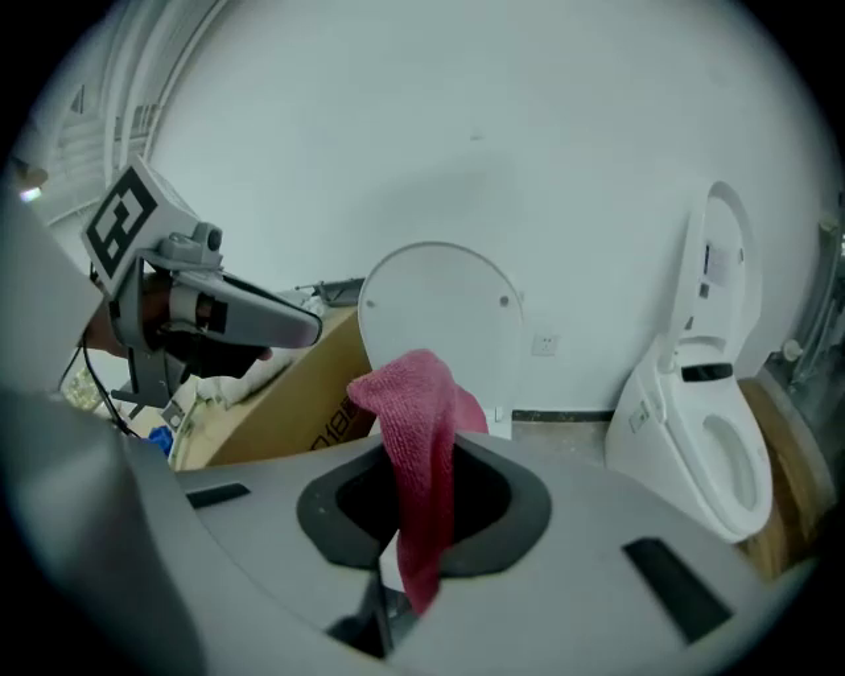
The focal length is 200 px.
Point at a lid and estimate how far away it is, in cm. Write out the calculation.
Location: (436, 318)
Endpoints: (362, 288), (519, 343)
Apparent size = sqrt((519 - 362)^2 + (343 - 288)^2) = 166 px
True size: about 34.4 cm
Depth = focal length * true size / apparent size = 200 * 34.4 / 166 = 41.4 cm
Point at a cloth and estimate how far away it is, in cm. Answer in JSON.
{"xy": [419, 448], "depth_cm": 7.2}
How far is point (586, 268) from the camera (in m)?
0.467
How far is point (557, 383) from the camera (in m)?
0.709
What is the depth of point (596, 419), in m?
0.744
